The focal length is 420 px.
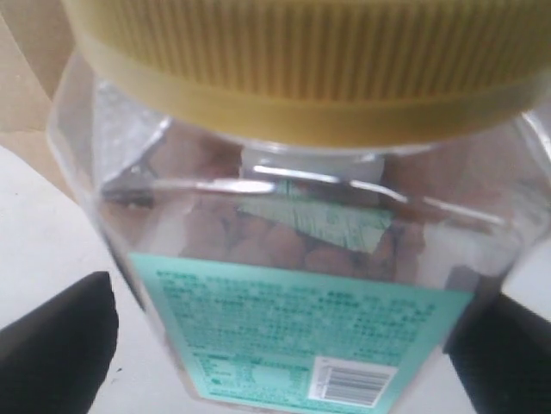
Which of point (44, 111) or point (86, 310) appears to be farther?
point (44, 111)

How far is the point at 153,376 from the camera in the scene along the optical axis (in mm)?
172

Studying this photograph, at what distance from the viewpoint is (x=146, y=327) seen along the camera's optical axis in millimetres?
185

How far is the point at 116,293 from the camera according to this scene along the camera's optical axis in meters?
0.20

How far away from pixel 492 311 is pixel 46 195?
0.22 metres

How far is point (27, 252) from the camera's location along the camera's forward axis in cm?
20.9

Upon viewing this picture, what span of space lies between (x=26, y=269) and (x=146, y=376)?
82mm

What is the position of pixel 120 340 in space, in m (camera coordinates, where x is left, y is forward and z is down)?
(0.065, 0.182, 0.065)

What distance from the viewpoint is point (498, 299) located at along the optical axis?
9.7 cm

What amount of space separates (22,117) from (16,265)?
0.234 feet

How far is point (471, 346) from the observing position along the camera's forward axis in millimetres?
104

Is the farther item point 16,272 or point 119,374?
point 16,272

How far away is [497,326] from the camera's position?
9.3cm

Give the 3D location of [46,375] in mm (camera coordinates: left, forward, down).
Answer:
(46, 87, 38)

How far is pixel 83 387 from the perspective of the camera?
10.1cm

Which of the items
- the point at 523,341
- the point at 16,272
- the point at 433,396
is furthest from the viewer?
the point at 16,272

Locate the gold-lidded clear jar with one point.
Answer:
(292, 241)
